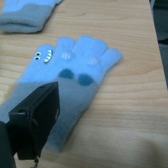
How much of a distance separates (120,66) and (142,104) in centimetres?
5.1

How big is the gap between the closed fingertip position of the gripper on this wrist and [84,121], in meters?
0.036

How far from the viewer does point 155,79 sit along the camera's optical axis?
150 mm

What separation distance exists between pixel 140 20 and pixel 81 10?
0.096 meters

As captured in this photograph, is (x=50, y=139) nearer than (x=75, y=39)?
Yes

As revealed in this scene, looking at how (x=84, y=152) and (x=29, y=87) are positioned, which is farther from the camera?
(x=29, y=87)

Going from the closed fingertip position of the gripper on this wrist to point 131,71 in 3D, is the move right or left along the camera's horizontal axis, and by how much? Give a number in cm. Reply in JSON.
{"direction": "right", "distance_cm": 2.9}

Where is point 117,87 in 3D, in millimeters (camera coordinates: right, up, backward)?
(33, -3, -146)

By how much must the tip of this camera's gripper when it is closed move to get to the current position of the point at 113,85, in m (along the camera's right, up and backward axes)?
(0.007, 0.005, -0.037)

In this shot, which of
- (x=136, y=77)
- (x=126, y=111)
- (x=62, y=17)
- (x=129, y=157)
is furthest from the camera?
(x=62, y=17)

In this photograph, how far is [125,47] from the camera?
18.5 cm

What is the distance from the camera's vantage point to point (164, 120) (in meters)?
0.122

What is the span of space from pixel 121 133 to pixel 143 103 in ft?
0.119

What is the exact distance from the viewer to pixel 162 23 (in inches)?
54.58

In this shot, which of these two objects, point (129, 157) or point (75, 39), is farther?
point (75, 39)

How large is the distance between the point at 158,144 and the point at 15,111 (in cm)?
10.2

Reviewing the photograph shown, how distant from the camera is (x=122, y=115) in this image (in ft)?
0.414

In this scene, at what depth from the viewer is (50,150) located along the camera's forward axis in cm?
11.3

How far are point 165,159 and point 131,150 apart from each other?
25 millimetres

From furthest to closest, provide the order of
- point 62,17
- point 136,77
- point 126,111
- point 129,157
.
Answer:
point 62,17, point 136,77, point 126,111, point 129,157

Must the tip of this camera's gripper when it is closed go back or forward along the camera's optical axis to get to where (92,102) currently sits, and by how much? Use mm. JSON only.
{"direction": "forward", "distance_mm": 26}

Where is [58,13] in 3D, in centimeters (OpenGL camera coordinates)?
(-3.9, 11.0, -24.3)

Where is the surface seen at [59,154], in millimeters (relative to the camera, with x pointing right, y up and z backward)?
(-17, -50, -111)

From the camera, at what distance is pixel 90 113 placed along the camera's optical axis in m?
0.130

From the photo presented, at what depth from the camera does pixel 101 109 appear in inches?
5.17

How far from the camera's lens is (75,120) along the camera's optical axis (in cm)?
11.6

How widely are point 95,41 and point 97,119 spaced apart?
98mm
